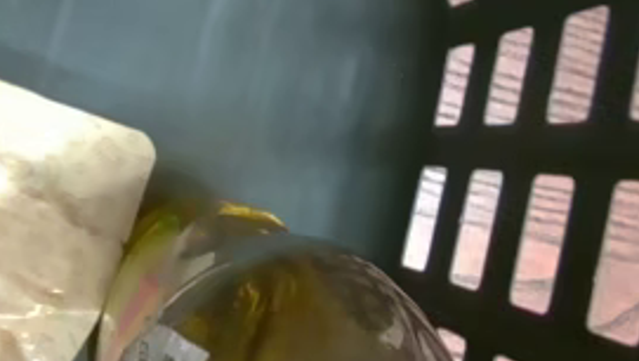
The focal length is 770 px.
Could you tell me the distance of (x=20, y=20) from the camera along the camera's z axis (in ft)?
0.627

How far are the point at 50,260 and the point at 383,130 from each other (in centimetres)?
9.5

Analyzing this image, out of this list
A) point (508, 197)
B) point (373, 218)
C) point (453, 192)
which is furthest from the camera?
point (373, 218)

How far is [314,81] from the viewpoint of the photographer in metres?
0.212

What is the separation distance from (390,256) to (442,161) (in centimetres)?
3.0

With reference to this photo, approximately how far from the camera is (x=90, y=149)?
7.23 inches

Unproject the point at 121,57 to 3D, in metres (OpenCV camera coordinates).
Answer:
(-0.053, -0.032, 0.198)

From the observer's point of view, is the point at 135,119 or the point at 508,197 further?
the point at 135,119

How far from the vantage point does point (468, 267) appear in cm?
17.4

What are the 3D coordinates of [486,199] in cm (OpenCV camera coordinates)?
(3.6, 0.4, 17.2)

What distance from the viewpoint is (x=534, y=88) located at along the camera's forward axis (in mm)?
164

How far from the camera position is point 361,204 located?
21.4 centimetres

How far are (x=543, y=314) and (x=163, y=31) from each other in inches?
4.63

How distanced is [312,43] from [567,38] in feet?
0.246

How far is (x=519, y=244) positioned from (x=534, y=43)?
4.3 centimetres

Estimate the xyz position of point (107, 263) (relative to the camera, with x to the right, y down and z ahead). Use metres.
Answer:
(-0.052, 0.020, 0.183)

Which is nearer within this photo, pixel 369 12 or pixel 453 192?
pixel 453 192

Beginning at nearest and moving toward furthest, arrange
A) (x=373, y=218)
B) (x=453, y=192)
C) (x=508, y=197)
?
(x=508, y=197), (x=453, y=192), (x=373, y=218)

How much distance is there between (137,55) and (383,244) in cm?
8.3

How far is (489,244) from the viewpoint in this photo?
0.168 meters

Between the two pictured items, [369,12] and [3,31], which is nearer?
[3,31]

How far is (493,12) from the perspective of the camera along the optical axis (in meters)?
0.182

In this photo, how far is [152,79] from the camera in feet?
0.657
